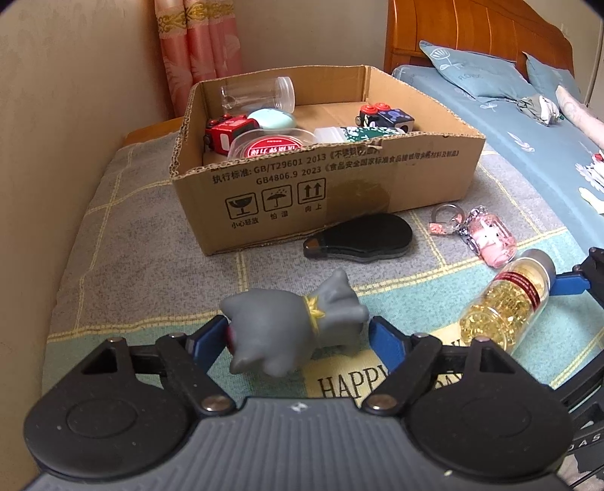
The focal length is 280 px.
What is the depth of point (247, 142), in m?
0.217
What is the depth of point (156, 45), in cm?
51.6
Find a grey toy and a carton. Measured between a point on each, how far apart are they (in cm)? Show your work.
Grey toy: at (278, 328), depth ~ 13.0 cm
Carton: at (240, 203), depth ~ 18.2 cm
Gap across the image ~ 7.4 cm
Depth gap = 18.2 - 13.0 = 5.2 cm
Distance = sqrt(gap across the image**2 + depth gap**2) = sqrt(7.4**2 + 5.2**2) = 9.0 cm
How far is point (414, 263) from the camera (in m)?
0.206
